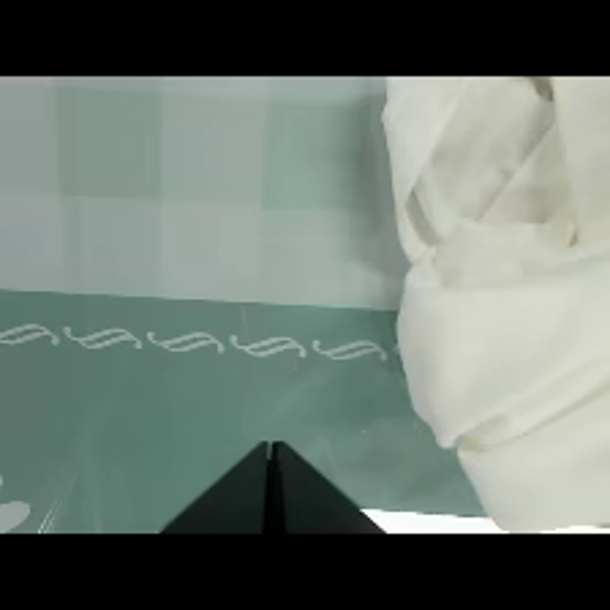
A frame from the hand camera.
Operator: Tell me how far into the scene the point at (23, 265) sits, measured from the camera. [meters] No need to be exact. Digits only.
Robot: 0.27
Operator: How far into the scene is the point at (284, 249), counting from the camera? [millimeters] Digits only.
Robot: 268
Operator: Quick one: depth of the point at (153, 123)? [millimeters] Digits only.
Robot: 251
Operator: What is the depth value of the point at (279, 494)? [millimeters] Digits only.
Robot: 170
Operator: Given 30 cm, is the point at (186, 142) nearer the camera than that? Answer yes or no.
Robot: Yes.
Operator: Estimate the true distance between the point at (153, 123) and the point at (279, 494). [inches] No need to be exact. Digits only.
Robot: 6
